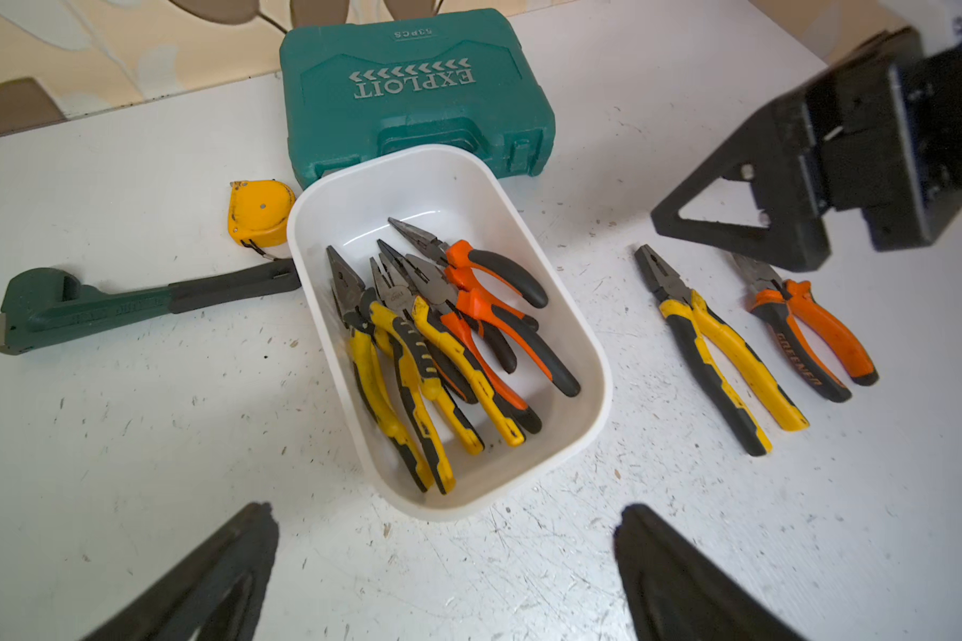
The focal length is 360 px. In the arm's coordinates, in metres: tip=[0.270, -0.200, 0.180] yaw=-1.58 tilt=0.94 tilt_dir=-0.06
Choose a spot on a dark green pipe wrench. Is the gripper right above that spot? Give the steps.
Dark green pipe wrench: at (55, 310)
Spot straight below the gripper: (433, 515)
Error right in the image ≈ -0.289 m
Error up in the image ≈ 0.131 m
Image right, in the arm's axes = (cos(yaw), sin(yaw)) = (cos(-1.58), sin(-1.58)) = (-0.009, -1.000)
Image up, in the arm's axes = (-sin(yaw), cos(yaw)) = (1.000, -0.009)
Move = error right * image right + error up * image up = -0.289 * (-0.009, -1.000) + 0.131 * (1.000, -0.009) = (0.134, 0.288) m
New position = tip + move = (0.270, -0.200) + (0.134, 0.288) = (0.404, 0.088) m
Distance to move = sqrt(0.134^2 + 0.288^2) = 0.318 m
Lined up (within 0.02 m)? 0.318 >= 0.02, so no
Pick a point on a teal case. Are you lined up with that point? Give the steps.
Teal case: at (390, 87)
Spot straight below the gripper: (433, 515)
Error right in the image ≈ -0.045 m
Error up in the image ≈ 0.337 m
Image right, in the arm's axes = (cos(yaw), sin(yaw)) = (cos(-1.58), sin(-1.58)) = (-0.009, -1.000)
Image up, in the arm's axes = (-sin(yaw), cos(yaw)) = (1.000, -0.009)
Move = error right * image right + error up * image up = -0.045 * (-0.009, -1.000) + 0.337 * (1.000, -0.009) = (0.337, 0.042) m
New position = tip + move = (0.270, -0.200) + (0.337, 0.042) = (0.607, -0.158) m
Distance to move = sqrt(0.337^2 + 0.042^2) = 0.340 m
Lined up (within 0.02 m)? 0.340 >= 0.02, so no
